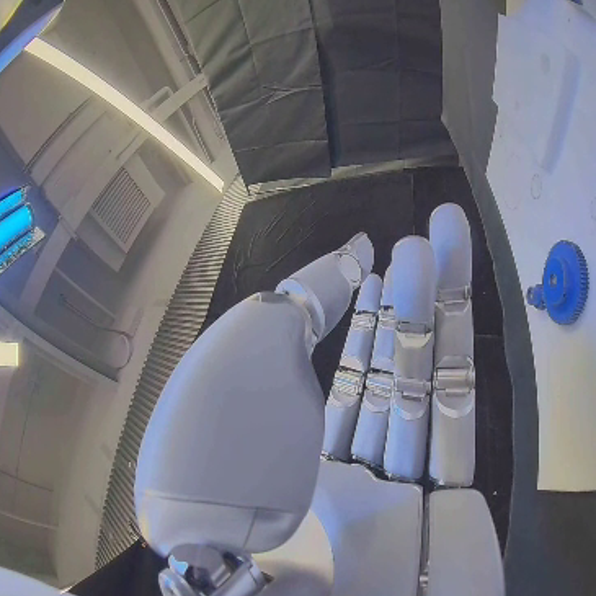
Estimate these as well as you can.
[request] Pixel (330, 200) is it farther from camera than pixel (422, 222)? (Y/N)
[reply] Y
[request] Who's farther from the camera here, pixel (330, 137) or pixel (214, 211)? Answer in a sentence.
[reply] Of the pair pixel (330, 137) and pixel (214, 211), the one farther out is pixel (214, 211).
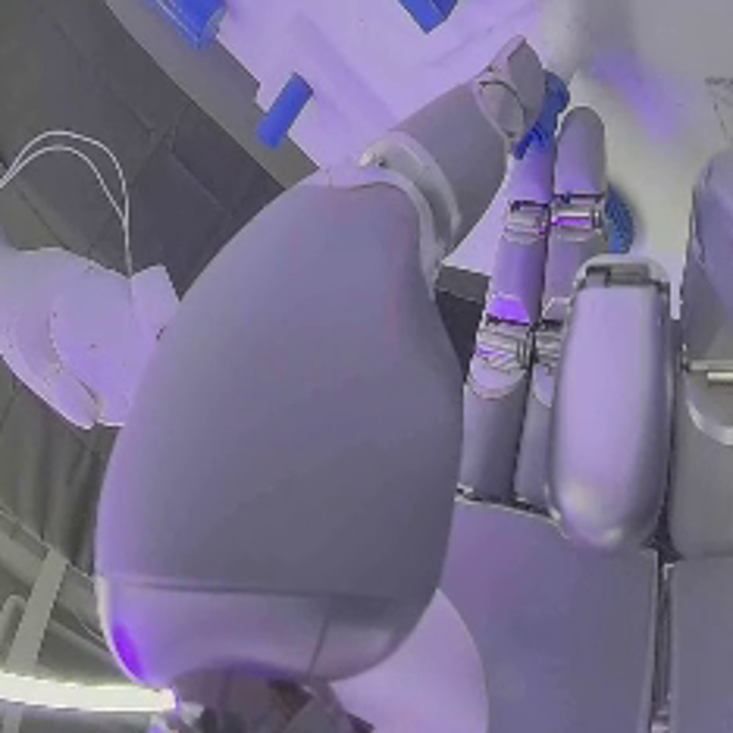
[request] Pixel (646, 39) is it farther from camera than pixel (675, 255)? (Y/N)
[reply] N
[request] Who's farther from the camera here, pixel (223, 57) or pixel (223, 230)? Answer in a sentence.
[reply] Of the pair pixel (223, 57) and pixel (223, 230), the one farther out is pixel (223, 230).
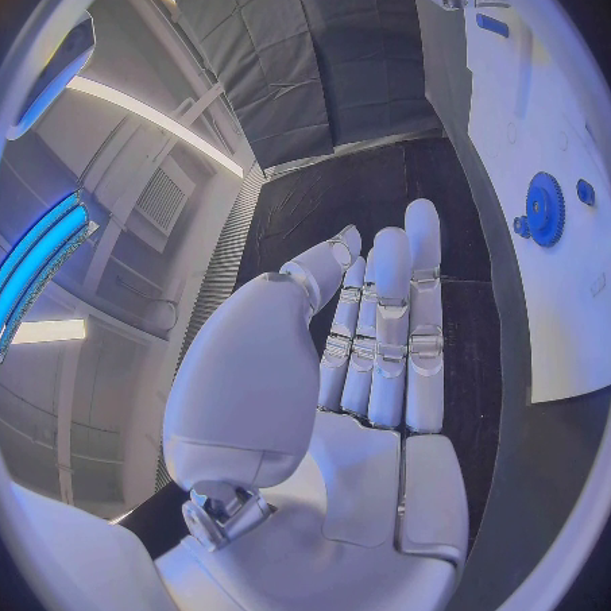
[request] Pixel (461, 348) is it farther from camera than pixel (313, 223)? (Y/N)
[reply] N
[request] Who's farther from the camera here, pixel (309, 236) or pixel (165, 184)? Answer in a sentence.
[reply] Of the pair pixel (309, 236) and pixel (165, 184), the one farther out is pixel (165, 184).
